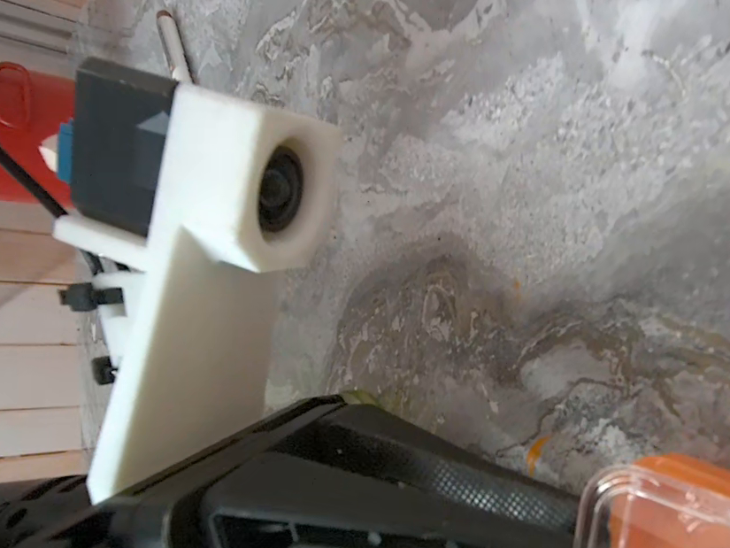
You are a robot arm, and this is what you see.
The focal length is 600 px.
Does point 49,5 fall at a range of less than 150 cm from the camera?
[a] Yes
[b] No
a
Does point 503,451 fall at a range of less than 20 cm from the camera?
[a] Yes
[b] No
a
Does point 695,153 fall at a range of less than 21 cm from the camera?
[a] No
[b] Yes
b
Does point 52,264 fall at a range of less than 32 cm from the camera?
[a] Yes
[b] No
b
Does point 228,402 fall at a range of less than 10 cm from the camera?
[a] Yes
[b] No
b
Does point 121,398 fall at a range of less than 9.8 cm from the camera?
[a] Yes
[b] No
b
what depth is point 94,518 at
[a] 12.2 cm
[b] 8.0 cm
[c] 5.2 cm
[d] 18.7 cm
a
